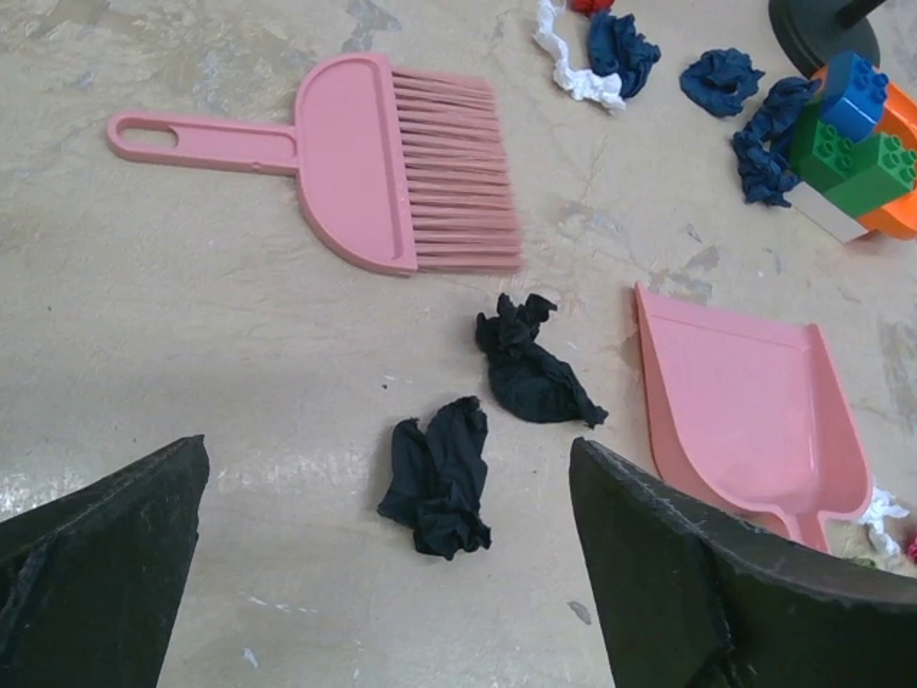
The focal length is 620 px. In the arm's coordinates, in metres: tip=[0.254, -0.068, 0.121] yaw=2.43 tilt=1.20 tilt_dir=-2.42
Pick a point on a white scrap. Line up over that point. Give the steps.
White scrap: pixel (591, 86)
Spot straight below the gripper: (297, 495)
Error right in the image ≈ 0.157 m
Error up in the image ≈ 0.248 m
Image right, in the arm's axes = (cos(yaw), sin(yaw)) = (cos(2.43), sin(2.43)) = (-0.757, 0.653)
Image up, in the arm's axes = (-sin(yaw), cos(yaw)) = (-0.653, -0.757)
Move = error right · image right + error up · image up = 0.157 · (-0.757, 0.653) + 0.248 · (-0.653, -0.757) = (-0.281, -0.085) m
Goal = tip + move = (0.254, -0.068) + (-0.281, -0.085) = (-0.027, -0.153) m
Length of the move = √((-0.281)² + (-0.085)²) = 0.294 m
Lined up to begin with (within 0.02 m)? 0.294 ≥ 0.02, so no
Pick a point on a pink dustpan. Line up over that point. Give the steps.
Pink dustpan: pixel (754, 436)
Spot straight below the gripper: (297, 495)
Error right in the image ≈ 0.261 m
Error up in the image ≈ 0.044 m
Image right, in the arm's axes = (cos(yaw), sin(yaw)) = (cos(2.43), sin(2.43)) = (-0.757, 0.653)
Image up, in the arm's axes = (-sin(yaw), cos(yaw)) = (-0.653, -0.757)
Move = error right · image right + error up · image up = 0.261 · (-0.757, 0.653) + 0.044 · (-0.653, -0.757) = (-0.226, 0.137) m
Goal = tip + move = (0.254, -0.068) + (-0.226, 0.137) = (0.028, 0.069) m
Length of the move = √((-0.226)² + 0.137²) = 0.264 m
Lined up to begin with (within 0.02 m)? 0.264 ≥ 0.02, so no
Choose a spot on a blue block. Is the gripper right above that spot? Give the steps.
Blue block: pixel (856, 85)
Spot straight below the gripper: (297, 495)
Error right in the image ≈ 0.334 m
Error up in the image ≈ 0.270 m
Image right, in the arm's axes = (cos(yaw), sin(yaw)) = (cos(2.43), sin(2.43)) = (-0.757, 0.653)
Image up, in the arm's axes = (-sin(yaw), cos(yaw)) = (-0.653, -0.757)
Move = error right · image right + error up · image up = 0.334 · (-0.757, 0.653) + 0.270 · (-0.653, -0.757) = (-0.429, 0.014) m
Goal = tip + move = (0.254, -0.068) + (-0.429, 0.014) = (-0.175, -0.054) m
Length of the move = √((-0.429)² + 0.014²) = 0.429 m
Lined up (within 0.02 m)? 0.429 ≥ 0.02, so no
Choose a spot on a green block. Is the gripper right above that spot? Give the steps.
Green block: pixel (881, 179)
Spot straight below the gripper: (297, 495)
Error right in the image ≈ 0.346 m
Error up in the image ≈ 0.205 m
Image right, in the arm's axes = (cos(yaw), sin(yaw)) = (cos(2.43), sin(2.43)) = (-0.757, 0.653)
Image up, in the arm's axes = (-sin(yaw), cos(yaw)) = (-0.653, -0.757)
Move = error right · image right + error up · image up = 0.346 · (-0.757, 0.653) + 0.205 · (-0.653, -0.757) = (-0.396, 0.071) m
Goal = tip + move = (0.254, -0.068) + (-0.396, 0.071) = (-0.142, 0.003) m
Length of the move = √((-0.396)² + 0.071²) = 0.402 m
Lined up (within 0.02 m)? 0.402 ≥ 0.02, so no
